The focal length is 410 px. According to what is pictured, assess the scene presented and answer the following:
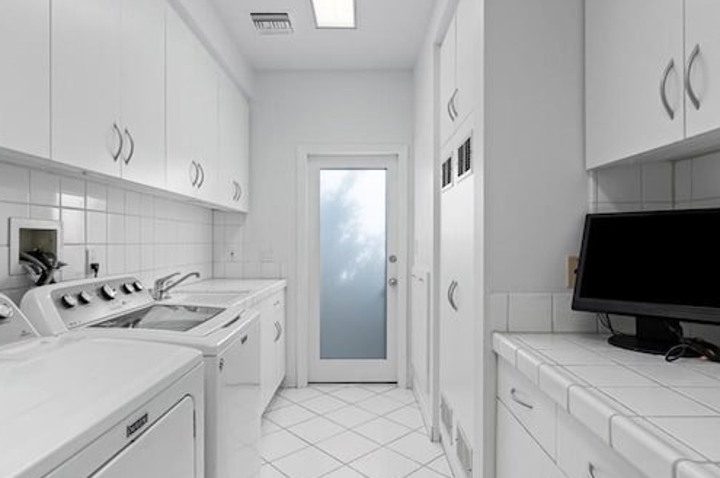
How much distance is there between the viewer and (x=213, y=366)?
1.25 m

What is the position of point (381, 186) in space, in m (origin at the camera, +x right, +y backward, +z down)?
(0.19, -3.58, -0.46)

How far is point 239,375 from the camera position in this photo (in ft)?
4.93

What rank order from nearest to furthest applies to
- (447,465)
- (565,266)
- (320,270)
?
(565,266), (447,465), (320,270)

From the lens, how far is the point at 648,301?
123 cm

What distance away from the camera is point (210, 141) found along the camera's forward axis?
251cm

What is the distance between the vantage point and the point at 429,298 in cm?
256

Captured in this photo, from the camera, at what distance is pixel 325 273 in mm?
3591

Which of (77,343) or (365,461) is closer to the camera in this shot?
(77,343)

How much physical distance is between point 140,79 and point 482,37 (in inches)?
53.2

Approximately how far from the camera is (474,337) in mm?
1557

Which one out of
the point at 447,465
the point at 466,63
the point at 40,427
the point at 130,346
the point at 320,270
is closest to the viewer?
the point at 40,427

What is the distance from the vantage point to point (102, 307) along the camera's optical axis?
1630mm

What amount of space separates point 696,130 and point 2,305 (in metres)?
1.86

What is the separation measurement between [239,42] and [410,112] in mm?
1445

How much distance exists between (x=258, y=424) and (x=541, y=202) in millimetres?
1468

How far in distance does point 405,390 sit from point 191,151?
2.46 meters

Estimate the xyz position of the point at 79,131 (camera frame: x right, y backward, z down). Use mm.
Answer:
(-894, -1293, -343)

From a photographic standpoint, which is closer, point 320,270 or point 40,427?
point 40,427

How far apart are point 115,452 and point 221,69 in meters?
2.57

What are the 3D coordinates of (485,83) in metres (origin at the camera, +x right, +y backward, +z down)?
(0.43, -1.42, -0.54)

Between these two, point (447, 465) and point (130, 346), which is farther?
point (447, 465)

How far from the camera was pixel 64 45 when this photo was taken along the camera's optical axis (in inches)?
47.9
